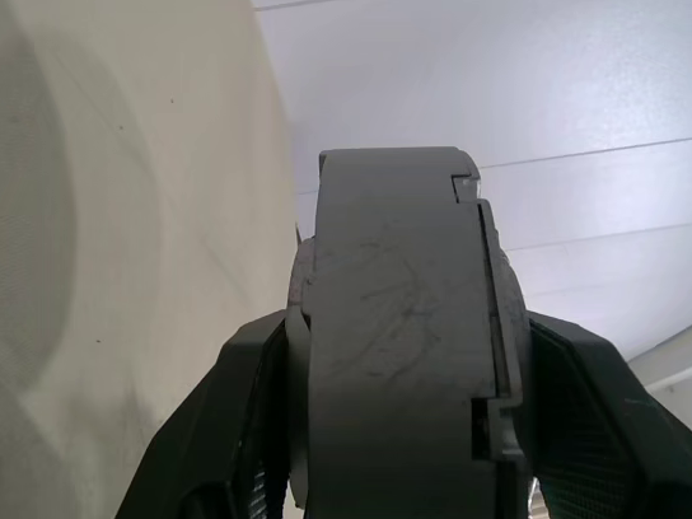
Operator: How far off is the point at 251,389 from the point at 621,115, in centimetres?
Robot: Estimated: 80.9cm.
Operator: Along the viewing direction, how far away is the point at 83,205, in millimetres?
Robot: About 166mm.
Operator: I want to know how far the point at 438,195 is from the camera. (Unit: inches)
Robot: 3.7in.
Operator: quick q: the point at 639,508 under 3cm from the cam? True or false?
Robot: False
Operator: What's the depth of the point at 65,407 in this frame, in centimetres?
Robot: The depth is 13.5cm.
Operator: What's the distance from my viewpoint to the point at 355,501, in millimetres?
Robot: The point at 355,501 sits about 71mm away.
